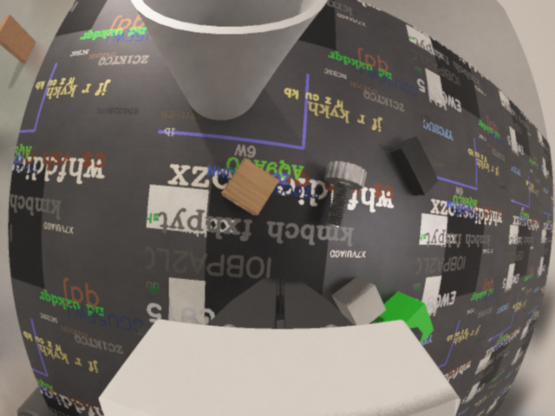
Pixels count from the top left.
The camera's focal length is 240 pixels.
closest to lens, the cup at pixel 225,52 or the spot at pixel 447,42	cup at pixel 225,52
closer one (the cube at pixel 407,313, the block at pixel 250,187)	block
the bolt at pixel 343,181 range from camera (m)	0.16
